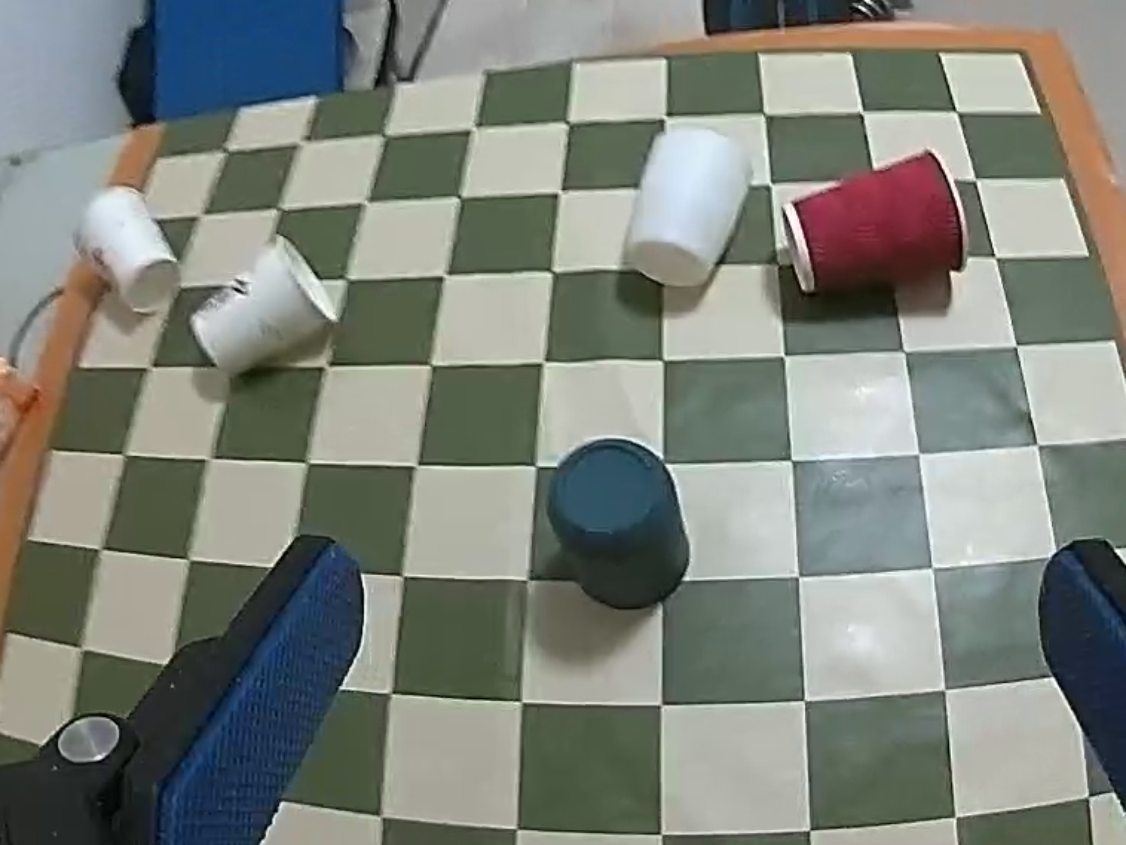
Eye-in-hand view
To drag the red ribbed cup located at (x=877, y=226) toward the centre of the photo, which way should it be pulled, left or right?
Left.
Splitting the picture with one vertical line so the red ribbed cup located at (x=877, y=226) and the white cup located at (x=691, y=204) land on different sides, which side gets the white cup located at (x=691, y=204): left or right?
Left.
